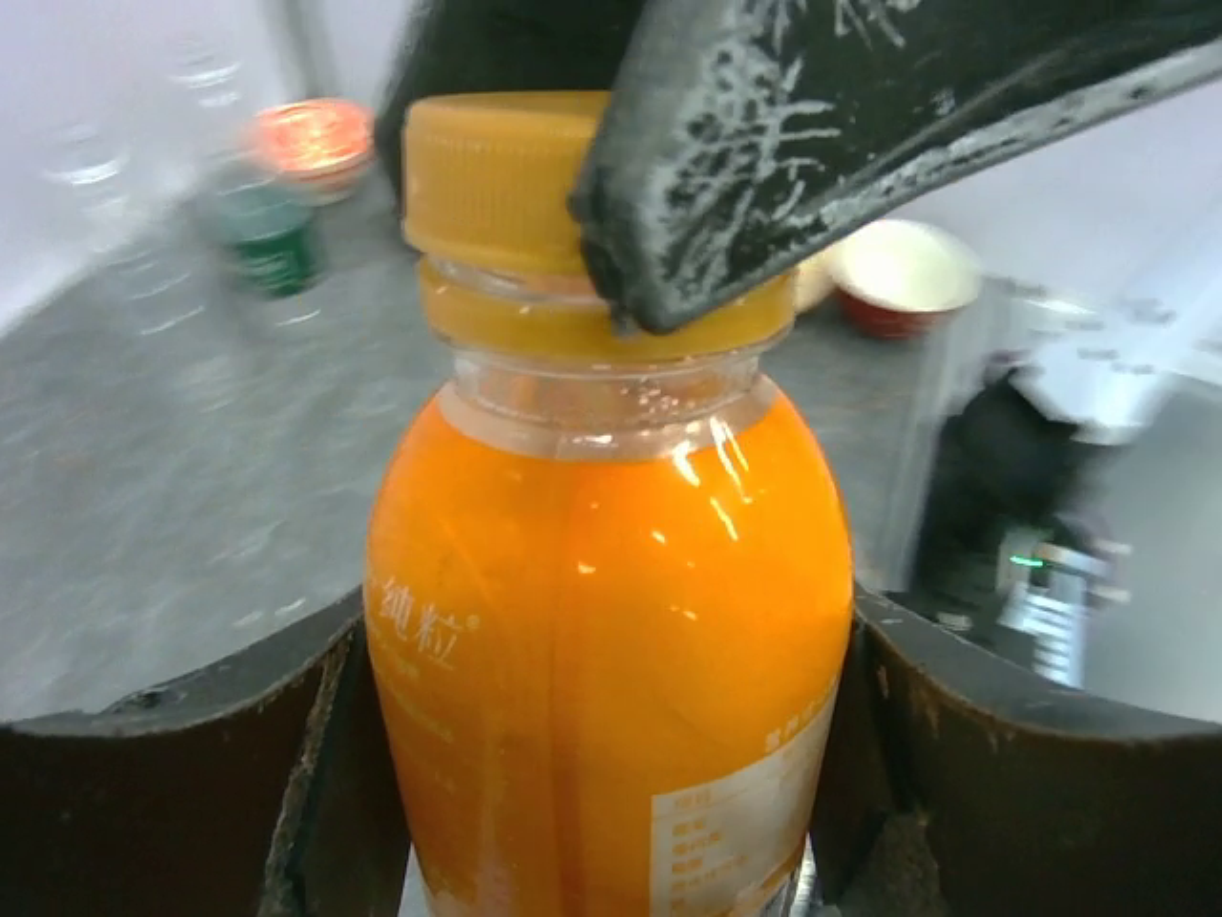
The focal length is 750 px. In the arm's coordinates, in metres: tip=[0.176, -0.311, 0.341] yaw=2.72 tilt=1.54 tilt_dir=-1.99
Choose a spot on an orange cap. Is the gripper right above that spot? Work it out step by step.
Orange cap: at (489, 157)
Where the gripper would land: (582, 861)
Offset right in the picture ≈ -0.015 m
Offset up in the picture ≈ -0.017 m (measured in the arm's xy plane; from this camera angle, the point appears above the landing spot)
Picture right, in the arm's axes = (cos(yaw), sin(yaw)) = (cos(2.72), sin(2.72)) = (-0.912, 0.409)
Picture up, in the arm's axes = (-sin(yaw), cos(yaw)) = (-0.409, -0.912)
Move = offset right × picture right + offset up × picture up = -0.015 × (-0.912, 0.409) + (-0.017) × (-0.409, -0.912) = (0.021, 0.009) m
Target = tip + move = (0.176, -0.311) + (0.021, 0.009) = (0.197, -0.302) m
Distance to move = √(0.021² + 0.009²) = 0.023 m
Lined up (within 0.02 m)? 0.023 ≥ 0.02, so no
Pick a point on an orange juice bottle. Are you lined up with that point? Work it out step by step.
Orange juice bottle: at (608, 577)
Where the gripper would land: (582, 861)
Offset right in the picture ≈ -0.004 m
Offset up in the picture ≈ -0.042 m (measured in the arm's xy plane; from this camera angle, the point appears above the landing spot)
Picture right, in the arm's axes = (cos(yaw), sin(yaw)) = (cos(2.72), sin(2.72)) = (-0.912, 0.409)
Picture up, in the arm's axes = (-sin(yaw), cos(yaw)) = (-0.409, -0.912)
Move = offset right × picture right + offset up × picture up = -0.004 × (-0.912, 0.409) + (-0.042) × (-0.409, -0.912) = (0.021, 0.037) m
Target = tip + move = (0.176, -0.311) + (0.021, 0.037) = (0.197, -0.274) m
Distance to move = √(0.021² + 0.037²) = 0.043 m
Lined up (within 0.02 m)? 0.043 ≥ 0.02, so no
